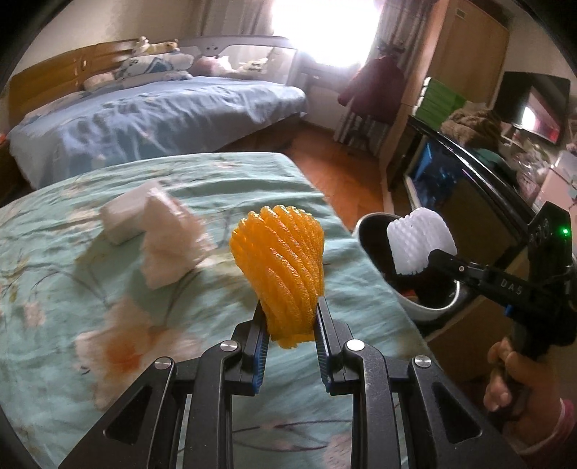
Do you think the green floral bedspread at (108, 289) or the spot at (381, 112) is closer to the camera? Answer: The green floral bedspread at (108, 289)
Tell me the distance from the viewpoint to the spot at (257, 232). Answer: 0.107 meters
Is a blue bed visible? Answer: Yes
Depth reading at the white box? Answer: 0.173 meters
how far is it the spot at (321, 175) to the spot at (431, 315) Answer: 1.359 meters
